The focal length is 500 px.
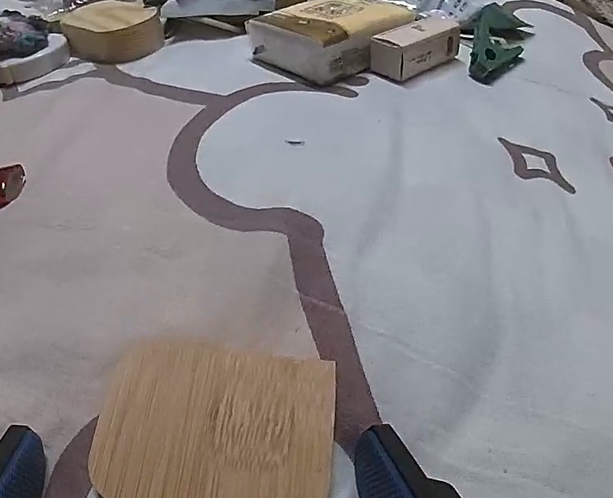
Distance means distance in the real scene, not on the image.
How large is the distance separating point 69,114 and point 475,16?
23.6 cm

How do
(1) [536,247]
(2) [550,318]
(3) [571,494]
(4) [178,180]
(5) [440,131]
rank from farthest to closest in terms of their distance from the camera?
1. (5) [440,131]
2. (4) [178,180]
3. (1) [536,247]
4. (2) [550,318]
5. (3) [571,494]

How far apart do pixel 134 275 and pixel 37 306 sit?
0.032m

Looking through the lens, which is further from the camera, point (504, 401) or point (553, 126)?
point (553, 126)

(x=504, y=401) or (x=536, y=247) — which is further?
(x=536, y=247)

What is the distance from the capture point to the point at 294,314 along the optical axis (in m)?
0.131

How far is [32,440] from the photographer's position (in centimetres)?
9.1

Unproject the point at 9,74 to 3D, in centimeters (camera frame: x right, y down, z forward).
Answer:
(-18.3, -11.9, 26.4)

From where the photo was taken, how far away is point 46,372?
0.376 ft

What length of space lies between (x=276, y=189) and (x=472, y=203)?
0.222 feet

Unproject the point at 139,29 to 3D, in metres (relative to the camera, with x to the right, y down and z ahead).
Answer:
(-0.091, -0.132, 0.261)

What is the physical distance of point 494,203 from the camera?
16.5cm

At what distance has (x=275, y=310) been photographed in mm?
131

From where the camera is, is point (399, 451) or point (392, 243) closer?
point (399, 451)

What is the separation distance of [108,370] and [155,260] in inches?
1.58

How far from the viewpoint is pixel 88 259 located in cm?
14.6

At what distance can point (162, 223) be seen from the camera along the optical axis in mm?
157

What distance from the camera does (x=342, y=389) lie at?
0.115m

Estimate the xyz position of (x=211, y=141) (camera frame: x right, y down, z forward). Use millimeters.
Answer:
(-37, -43, 193)

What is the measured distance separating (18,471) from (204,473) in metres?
0.039

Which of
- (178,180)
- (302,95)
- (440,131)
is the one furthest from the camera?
(302,95)

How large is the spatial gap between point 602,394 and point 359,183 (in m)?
0.103

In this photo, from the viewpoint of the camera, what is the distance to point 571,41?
0.291 metres
